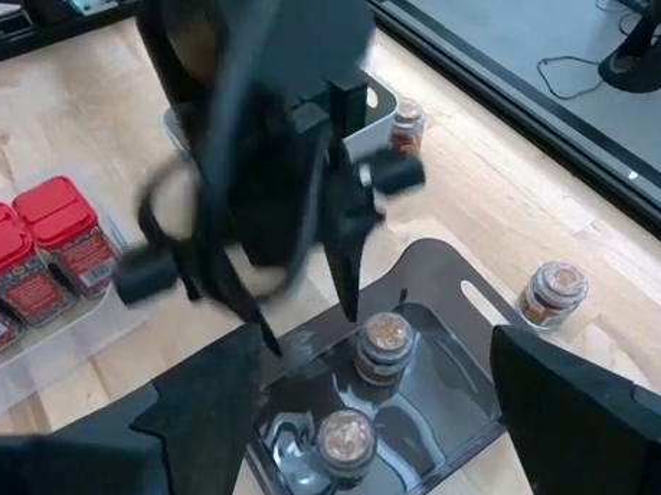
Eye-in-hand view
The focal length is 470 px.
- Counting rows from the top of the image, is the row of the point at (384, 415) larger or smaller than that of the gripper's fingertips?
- larger
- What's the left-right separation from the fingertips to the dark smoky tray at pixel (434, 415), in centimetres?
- right by 6.6 centimetres
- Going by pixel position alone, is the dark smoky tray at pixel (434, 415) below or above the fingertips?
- below
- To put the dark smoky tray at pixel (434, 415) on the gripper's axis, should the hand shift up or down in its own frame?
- down
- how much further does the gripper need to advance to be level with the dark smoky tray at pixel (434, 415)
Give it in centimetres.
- 19.8 centimetres
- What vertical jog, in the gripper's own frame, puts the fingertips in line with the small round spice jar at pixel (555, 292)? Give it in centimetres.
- down by 9.1 centimetres
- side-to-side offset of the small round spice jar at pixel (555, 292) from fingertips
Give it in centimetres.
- right by 15.8 centimetres
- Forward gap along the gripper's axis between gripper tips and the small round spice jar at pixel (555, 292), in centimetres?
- 23.0 centimetres
